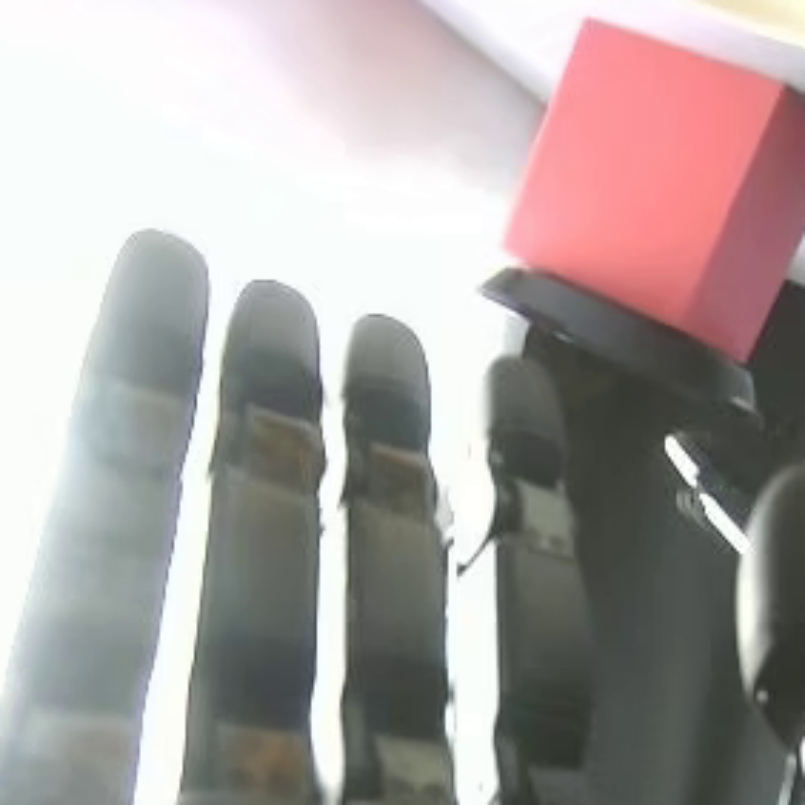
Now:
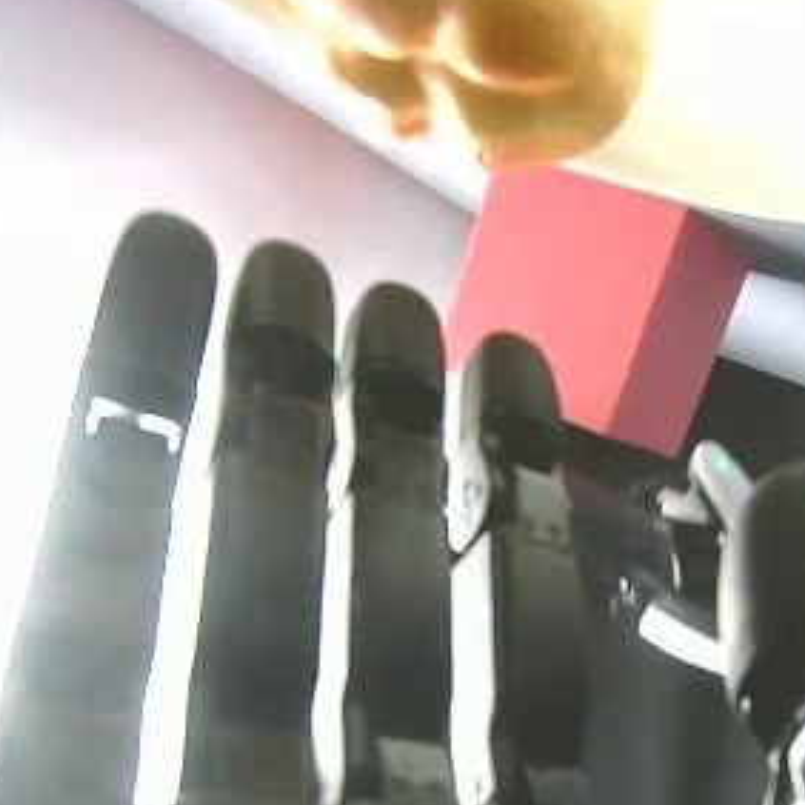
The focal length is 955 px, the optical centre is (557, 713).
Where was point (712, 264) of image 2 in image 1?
[800, 153]
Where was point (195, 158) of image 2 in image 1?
[259, 19]
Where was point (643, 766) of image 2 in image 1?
[673, 699]
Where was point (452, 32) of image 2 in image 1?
out of view
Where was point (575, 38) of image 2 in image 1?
out of view
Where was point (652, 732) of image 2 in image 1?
[684, 665]
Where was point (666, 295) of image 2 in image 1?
[752, 182]
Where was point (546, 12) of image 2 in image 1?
out of view
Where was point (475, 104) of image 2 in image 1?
out of view
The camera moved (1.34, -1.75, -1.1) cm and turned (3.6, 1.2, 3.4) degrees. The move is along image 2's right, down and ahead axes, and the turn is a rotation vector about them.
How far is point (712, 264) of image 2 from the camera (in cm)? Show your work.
Same point in image 1: (800, 153)
Lens distortion: too large to triangulate
Depth by eye ≈ 48.3 cm
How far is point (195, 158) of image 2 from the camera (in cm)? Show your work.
Same point in image 1: (259, 19)
Lens distortion: too large to triangulate
Depth by eye ≈ 54.5 cm
